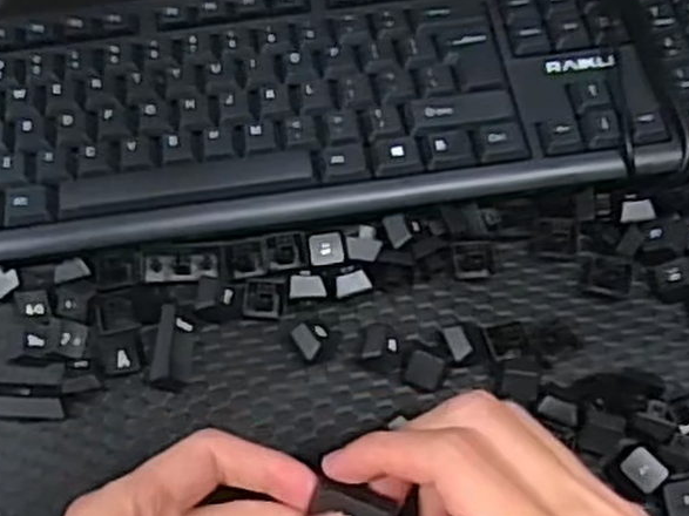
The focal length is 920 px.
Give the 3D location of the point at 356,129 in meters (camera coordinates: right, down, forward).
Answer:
(0.005, -0.058, 0.421)

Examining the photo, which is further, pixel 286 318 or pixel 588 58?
pixel 588 58

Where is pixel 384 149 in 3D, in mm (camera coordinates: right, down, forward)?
(17, -49, 416)

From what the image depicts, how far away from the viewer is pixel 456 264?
16.39 inches

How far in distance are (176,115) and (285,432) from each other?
0.505ft

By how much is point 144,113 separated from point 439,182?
0.14 meters

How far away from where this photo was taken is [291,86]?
0.43 m

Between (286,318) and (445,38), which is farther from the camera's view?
(445,38)

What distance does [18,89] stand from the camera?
0.43 m

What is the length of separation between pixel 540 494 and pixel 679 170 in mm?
214

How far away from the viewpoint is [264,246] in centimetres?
40.9

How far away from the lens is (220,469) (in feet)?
0.97

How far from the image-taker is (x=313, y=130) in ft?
1.38

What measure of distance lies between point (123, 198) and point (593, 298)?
21.4 centimetres

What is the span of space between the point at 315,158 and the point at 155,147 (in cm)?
7.3

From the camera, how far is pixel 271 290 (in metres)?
0.40

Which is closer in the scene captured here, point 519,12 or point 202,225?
point 202,225

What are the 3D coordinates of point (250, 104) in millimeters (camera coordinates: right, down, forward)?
(-44, -71, 426)

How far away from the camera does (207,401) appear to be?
38.9 centimetres

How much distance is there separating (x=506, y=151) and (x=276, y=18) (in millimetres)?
131

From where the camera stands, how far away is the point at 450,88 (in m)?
0.43
